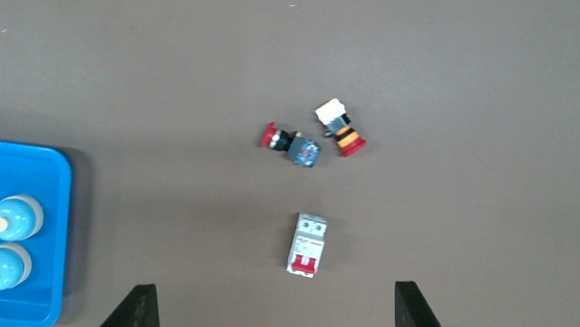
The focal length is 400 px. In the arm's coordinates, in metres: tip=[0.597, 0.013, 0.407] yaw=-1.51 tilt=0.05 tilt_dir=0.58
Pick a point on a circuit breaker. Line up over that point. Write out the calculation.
Circuit breaker: pixel (309, 246)
Going straight down, the gripper lands at: (300, 165)
Error right in the image ≈ 0.012 m
Error up in the image ≈ -0.099 m
Image right, in the arm's axes = (cos(yaw), sin(yaw)) = (cos(-1.51), sin(-1.51)) = (0.061, -0.998)
Image up, in the arm's axes = (-sin(yaw), cos(yaw)) = (0.998, 0.061)
Move = error right × image right + error up × image up = 0.012 × (0.061, -0.998) + (-0.099) × (0.998, 0.061) = (-0.098, -0.018) m
Target = tip + move = (0.597, 0.013) + (-0.098, -0.018) = (0.499, -0.005) m
Length of the move = √((-0.098)² + (-0.018)²) = 0.100 m
Lined up already (within 0.02 m)? 0.100 ≥ 0.02, so no
